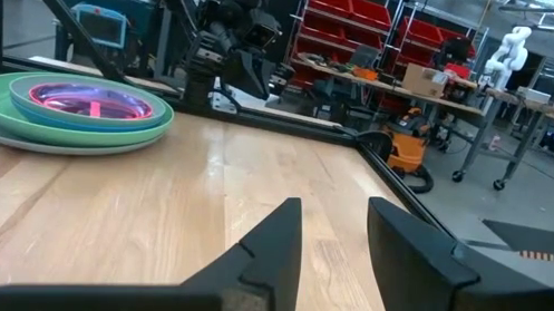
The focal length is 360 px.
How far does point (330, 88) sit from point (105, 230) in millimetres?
3289

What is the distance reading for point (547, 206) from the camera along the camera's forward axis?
3648 mm

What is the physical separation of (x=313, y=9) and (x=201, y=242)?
434.5 cm

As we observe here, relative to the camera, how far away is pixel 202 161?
553mm

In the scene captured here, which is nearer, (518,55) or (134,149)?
(134,149)

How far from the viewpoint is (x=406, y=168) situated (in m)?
3.279

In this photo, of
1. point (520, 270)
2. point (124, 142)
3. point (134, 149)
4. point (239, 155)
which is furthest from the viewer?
point (520, 270)

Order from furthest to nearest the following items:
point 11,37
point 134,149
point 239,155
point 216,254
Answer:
point 11,37 > point 239,155 > point 134,149 > point 216,254

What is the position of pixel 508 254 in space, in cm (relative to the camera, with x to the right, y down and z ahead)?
(161.8, 69.3, 242.5)

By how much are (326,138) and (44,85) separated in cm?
52.1

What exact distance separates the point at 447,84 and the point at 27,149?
368.9 cm

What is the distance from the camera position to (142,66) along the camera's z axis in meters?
3.025

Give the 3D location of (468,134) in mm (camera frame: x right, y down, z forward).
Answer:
(2220, -245, 4048)

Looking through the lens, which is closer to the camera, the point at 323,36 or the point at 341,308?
the point at 341,308

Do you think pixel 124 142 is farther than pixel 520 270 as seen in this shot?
No

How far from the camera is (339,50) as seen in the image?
4393 mm

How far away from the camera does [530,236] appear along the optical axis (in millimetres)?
2804

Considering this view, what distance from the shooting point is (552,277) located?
2.294 meters

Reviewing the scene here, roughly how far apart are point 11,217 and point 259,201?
26.2 cm

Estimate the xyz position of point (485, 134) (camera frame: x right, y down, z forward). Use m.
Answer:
(2.097, -0.213, 3.504)

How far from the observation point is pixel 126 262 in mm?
324

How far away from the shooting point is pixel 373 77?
129.88 inches

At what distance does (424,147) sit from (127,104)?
319.2 centimetres
